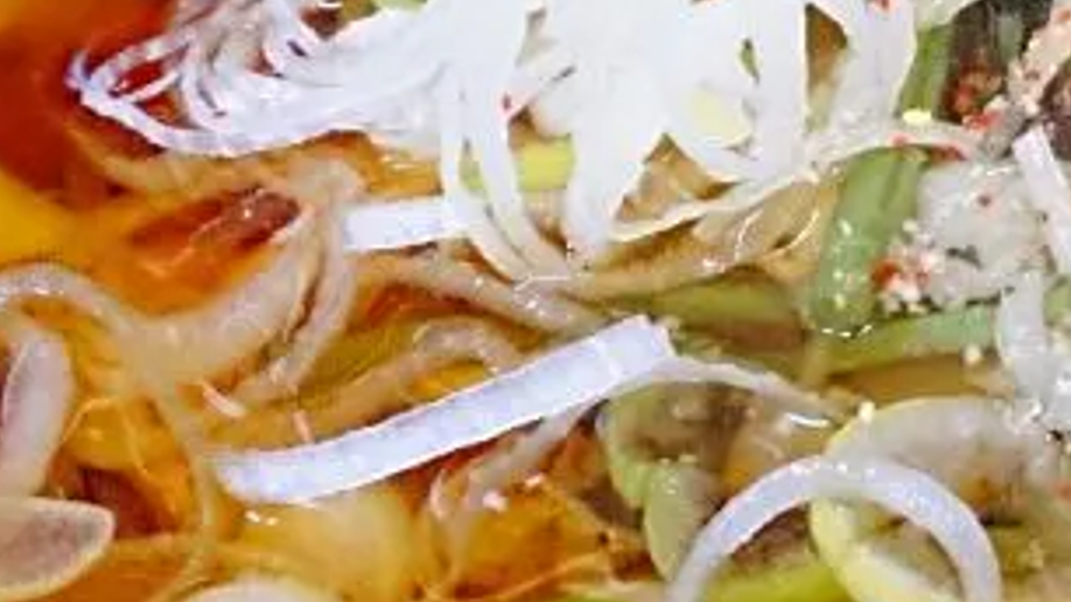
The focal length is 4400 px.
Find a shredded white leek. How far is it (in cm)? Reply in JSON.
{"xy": [460, 414], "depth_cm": 30.8}
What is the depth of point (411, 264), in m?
0.32
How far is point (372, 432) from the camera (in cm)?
30.8
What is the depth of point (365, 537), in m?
0.31
